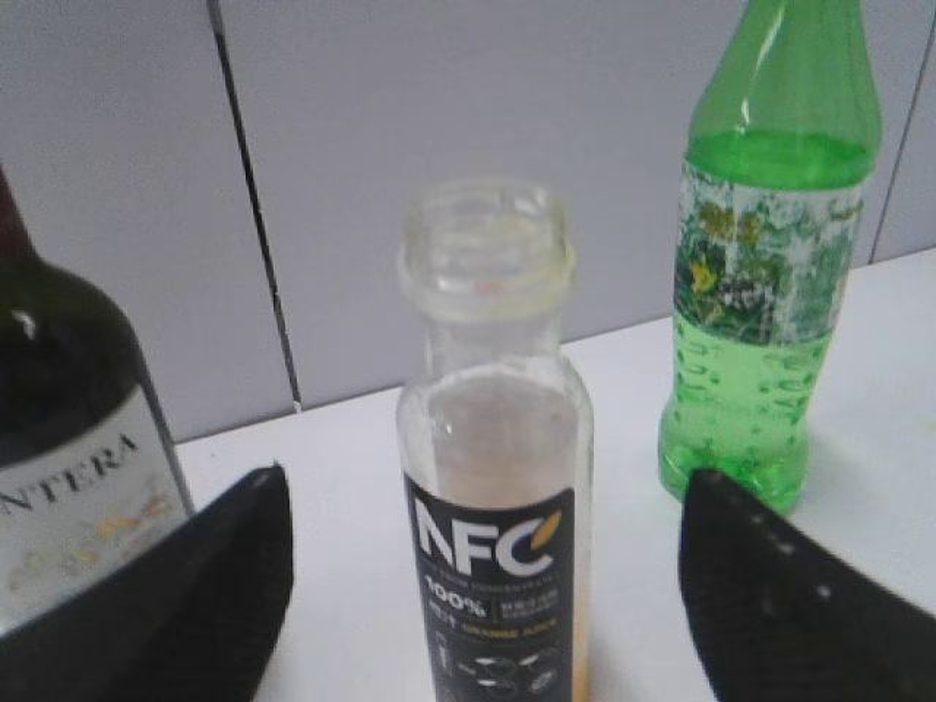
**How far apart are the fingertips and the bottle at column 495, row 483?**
roughly 53 millimeters

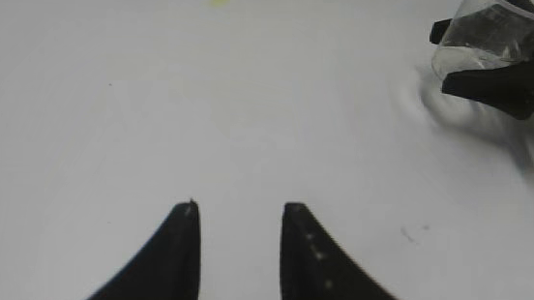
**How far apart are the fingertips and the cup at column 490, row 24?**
roughly 326 millimeters

